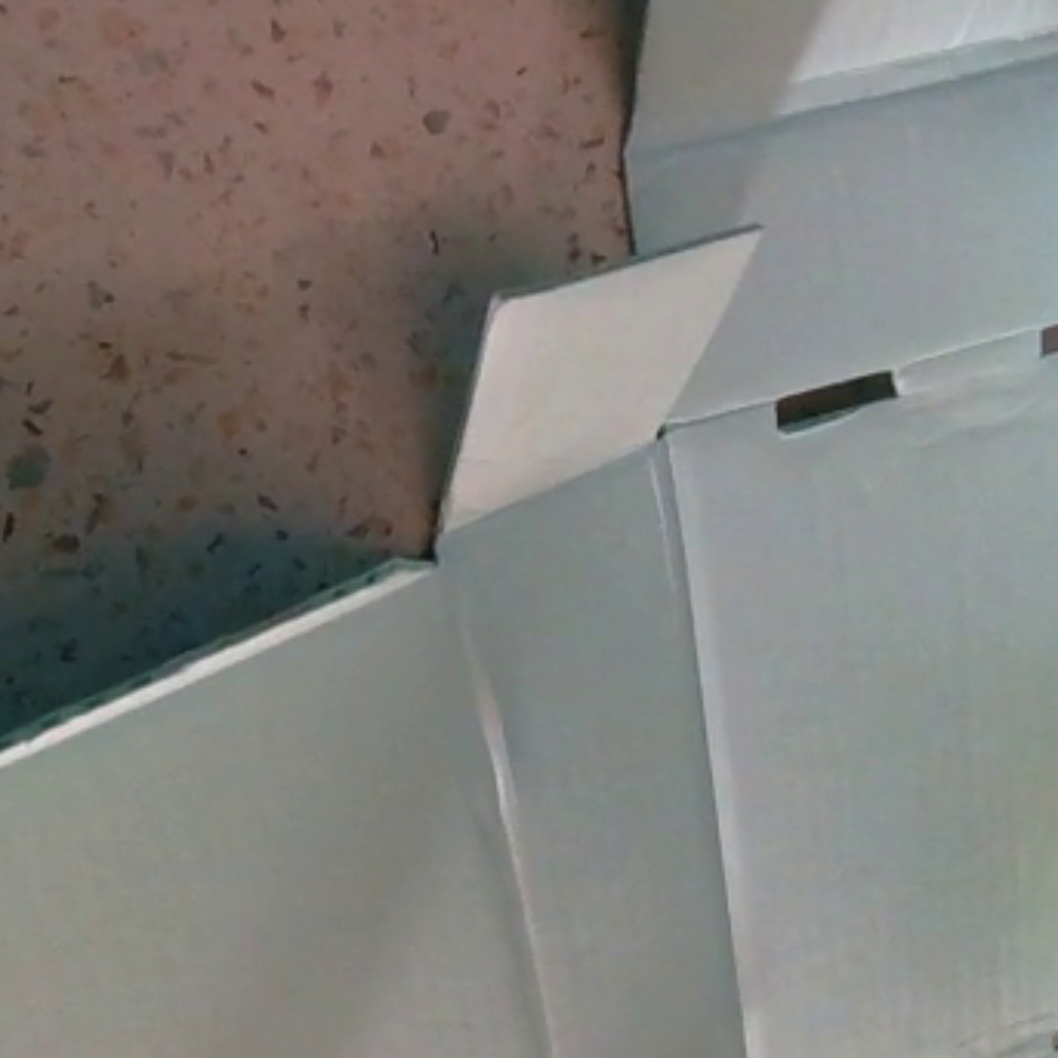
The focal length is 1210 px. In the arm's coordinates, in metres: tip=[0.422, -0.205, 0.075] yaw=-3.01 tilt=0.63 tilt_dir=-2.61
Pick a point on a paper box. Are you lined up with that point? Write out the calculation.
Paper box: at (923, 695)
Spot straight below the gripper: (188, 596)
Error right in the picture ≈ 0.117 m
Error up in the picture ≈ -0.039 m
Picture right, in the arm's axes = (cos(yaw), sin(yaw)) = (cos(-3.01), sin(-3.01)) = (-0.991, -0.131)
Picture up, in the arm's axes = (-sin(yaw), cos(yaw)) = (0.131, -0.991)
Move = error right · picture right + error up · picture up = 0.117 · (-0.991, -0.131) + (-0.039) · (0.131, -0.991) = (-0.121, 0.023) m
New position = tip + move = (0.422, -0.205) + (-0.121, 0.023) = (0.301, -0.182) m
Length of the move = √((-0.121)² + 0.023²) = 0.123 m
Lined up (within 0.02 m)? 0.123 ≥ 0.02, so no
